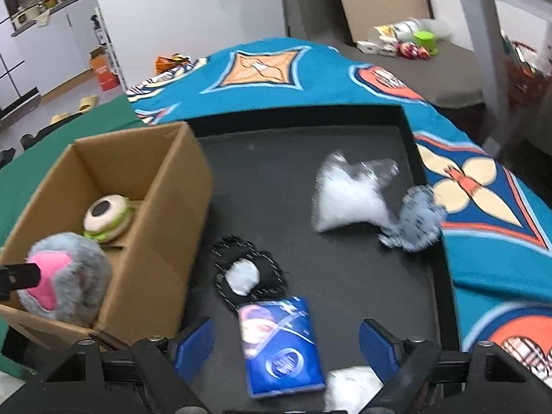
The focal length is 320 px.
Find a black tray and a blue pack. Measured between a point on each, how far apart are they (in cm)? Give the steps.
Black tray: at (320, 147), depth ≈ 37.3 cm
Blue pack: at (280, 346), depth ≈ 22.2 cm
Offset in the image plane ≈ 19.6 cm
Depth offset = 37.3 − 22.2 = 15.1 cm
Straight-line distance = √(offset in the image plane² + depth offset²) = √(19.6² + 15.1²) = 24.7 cm
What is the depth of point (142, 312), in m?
0.197
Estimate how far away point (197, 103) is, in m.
0.509
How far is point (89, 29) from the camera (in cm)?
174.9
